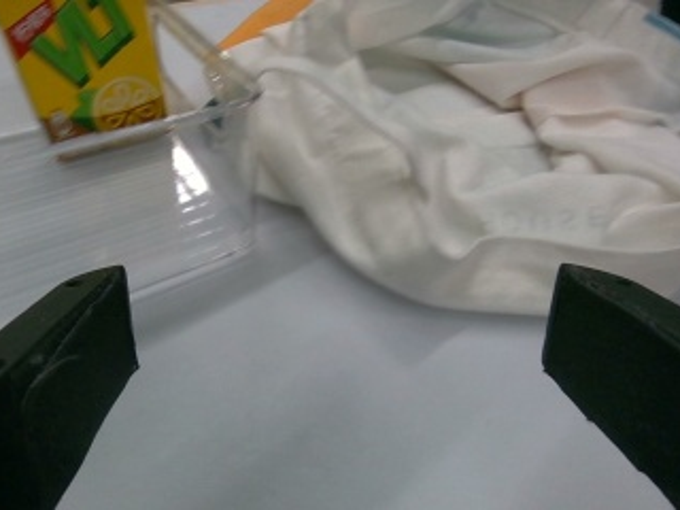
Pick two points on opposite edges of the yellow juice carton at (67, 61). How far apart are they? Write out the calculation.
Real span: about 6.3 cm
Opposite edges: (19, 72), (152, 44)
Apparent span = sqrt((152 - 19)^2 + (72 - 44)^2) = 136 px
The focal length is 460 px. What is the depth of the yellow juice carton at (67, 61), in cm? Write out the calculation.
Distance = focal length * real span / apparent span = 460 * 6.3 / 136 = 21.3 cm
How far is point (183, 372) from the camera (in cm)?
17.1
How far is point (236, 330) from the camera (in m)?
0.186
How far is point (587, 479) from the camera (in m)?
0.156
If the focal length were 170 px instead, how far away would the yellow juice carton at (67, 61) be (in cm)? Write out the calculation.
Distance = focal length * real span / apparent span = 170 * 6.3 / 136 = 7.9 cm
